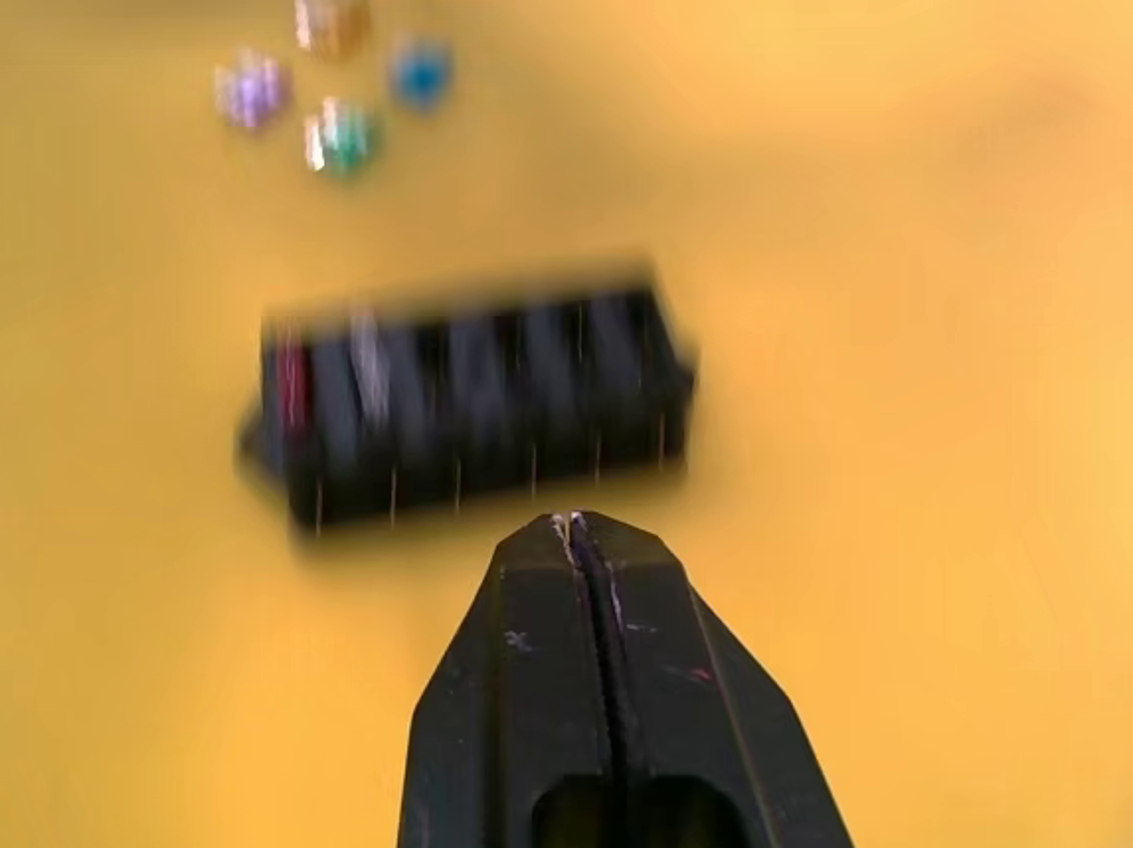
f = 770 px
Let's figure out how wide the green fuse near (345, 129) is.
a: 5.4 cm b: 3.4 cm c: 2.2 cm
Answer: c: 2.2 cm
Please compute the straight-line distance between the red fuse near (291, 360) and the green fuse near (345, 129).
a: 10.4 cm b: 16.8 cm
Answer: a: 10.4 cm
Find the distance between the green fuse near (345, 129) and the camera.
a: 5.3 cm b: 11.0 cm c: 23.1 cm d: 2.5 cm
Answer: c: 23.1 cm
